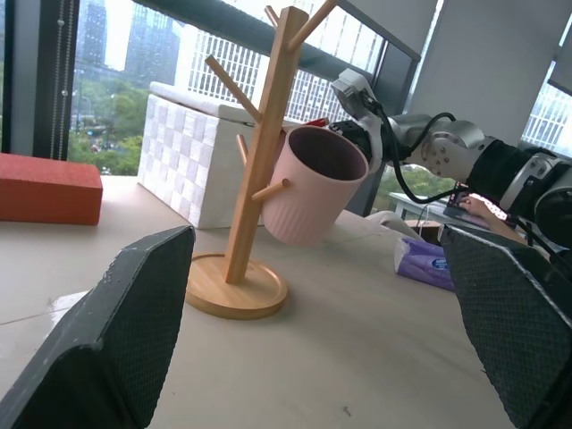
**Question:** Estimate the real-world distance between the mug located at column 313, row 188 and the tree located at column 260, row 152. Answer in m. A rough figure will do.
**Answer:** Roughly 0.06 metres.

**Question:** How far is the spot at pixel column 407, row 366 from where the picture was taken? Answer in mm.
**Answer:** Roughly 323 millimetres.

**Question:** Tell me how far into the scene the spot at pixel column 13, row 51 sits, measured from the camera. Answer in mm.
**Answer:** Roughly 649 millimetres.

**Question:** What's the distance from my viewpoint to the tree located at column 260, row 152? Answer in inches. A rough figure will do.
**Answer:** Roughly 13 inches.

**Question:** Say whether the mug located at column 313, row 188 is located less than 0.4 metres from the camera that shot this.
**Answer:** Yes.

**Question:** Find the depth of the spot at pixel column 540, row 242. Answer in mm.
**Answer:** Roughly 343 millimetres.

